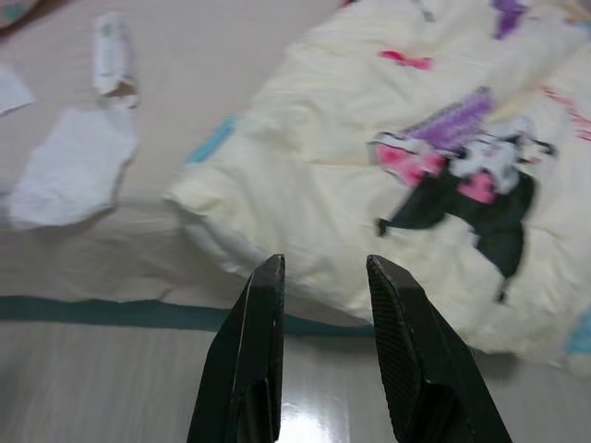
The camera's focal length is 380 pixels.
If I'm looking through this camera, how far away is pixel (372, 77) (centimetres)? A rough figure will do.
Answer: 46
What's the camera depth reading for pixel (547, 181) (centimetres)? A rough figure will do.
Answer: 43
Check if pixel (358, 79) is closer to camera than pixel (385, 221). Write 1 for yes and 0 for no.
Answer: 0
Please report the distance between the lens and pixel (552, 93). (in centimetres) A rough figure will do.
Answer: 54
Checking: how far is pixel (512, 387) from my camera right now (centimetres)? A rough figure will do.
Answer: 80
How much distance separates the camera from pixel (546, 301) (centimetres)? A rough figure will do.
Answer: 40
